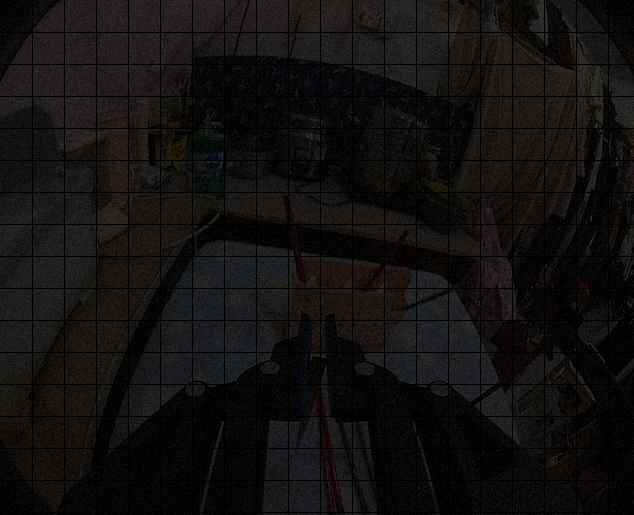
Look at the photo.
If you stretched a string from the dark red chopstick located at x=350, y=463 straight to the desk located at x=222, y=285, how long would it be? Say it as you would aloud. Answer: Thirty-nine centimetres
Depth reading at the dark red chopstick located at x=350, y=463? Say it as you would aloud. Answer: Twenty-three centimetres
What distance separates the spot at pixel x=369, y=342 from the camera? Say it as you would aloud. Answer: Thirty-nine centimetres
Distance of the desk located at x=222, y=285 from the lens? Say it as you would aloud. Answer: Forty-six centimetres
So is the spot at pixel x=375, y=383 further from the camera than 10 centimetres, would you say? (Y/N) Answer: N
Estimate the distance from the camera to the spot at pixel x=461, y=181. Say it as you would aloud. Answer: One hundred six centimetres
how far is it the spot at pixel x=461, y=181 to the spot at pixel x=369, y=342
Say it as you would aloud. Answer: One hundred eight centimetres
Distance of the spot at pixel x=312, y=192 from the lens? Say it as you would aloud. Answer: Eighty-five centimetres
